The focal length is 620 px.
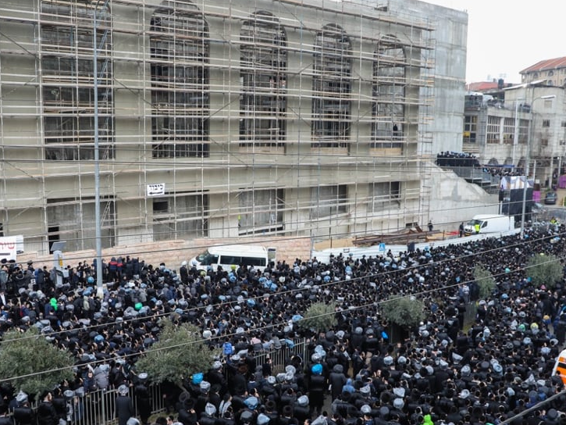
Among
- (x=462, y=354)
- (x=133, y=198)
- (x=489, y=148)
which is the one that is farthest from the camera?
(x=489, y=148)

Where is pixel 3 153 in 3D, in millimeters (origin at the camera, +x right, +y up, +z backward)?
(-10265, 2150, -23513)

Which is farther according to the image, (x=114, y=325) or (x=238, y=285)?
(x=238, y=285)

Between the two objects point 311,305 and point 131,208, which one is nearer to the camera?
point 311,305

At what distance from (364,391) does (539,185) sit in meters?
51.8

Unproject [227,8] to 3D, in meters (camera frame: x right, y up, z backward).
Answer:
(-2.49, 9.28, -28.79)

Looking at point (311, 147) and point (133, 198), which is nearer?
point (133, 198)

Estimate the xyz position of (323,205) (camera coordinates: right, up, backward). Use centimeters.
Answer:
(226, 40, -3419)

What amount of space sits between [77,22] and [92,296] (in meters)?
12.0

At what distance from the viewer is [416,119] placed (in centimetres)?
3810

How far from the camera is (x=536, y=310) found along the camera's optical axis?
18.0 meters

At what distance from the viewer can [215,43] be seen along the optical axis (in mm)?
28915

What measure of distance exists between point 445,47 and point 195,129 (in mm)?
24222

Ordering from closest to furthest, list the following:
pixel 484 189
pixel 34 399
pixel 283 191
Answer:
pixel 34 399
pixel 283 191
pixel 484 189

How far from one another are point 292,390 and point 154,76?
19655 millimetres

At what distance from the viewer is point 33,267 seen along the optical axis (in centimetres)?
2165

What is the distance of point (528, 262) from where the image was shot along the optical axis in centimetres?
2288

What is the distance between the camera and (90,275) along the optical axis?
1981 centimetres

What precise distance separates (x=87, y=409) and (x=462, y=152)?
40.7 meters

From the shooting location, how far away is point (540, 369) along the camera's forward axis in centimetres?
1344

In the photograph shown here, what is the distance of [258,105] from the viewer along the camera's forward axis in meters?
31.1

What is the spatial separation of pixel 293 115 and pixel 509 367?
2137cm

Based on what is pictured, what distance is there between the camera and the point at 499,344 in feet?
47.1
